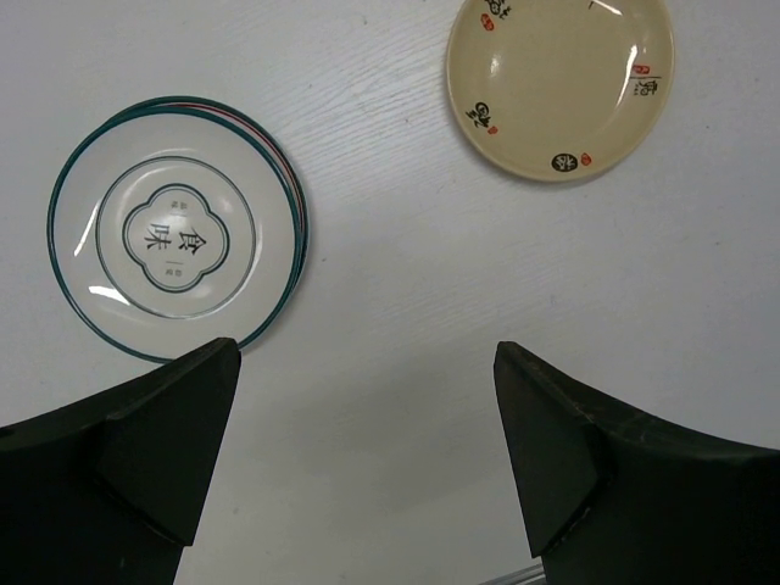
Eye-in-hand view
For the white plate at pixel (174, 234) to get to the beige plate at pixel (558, 84), it must be dragged across the image to the right.
The vertical direction in the picture that takes the beige plate at pixel (558, 84) to the white plate at pixel (174, 234) is down.
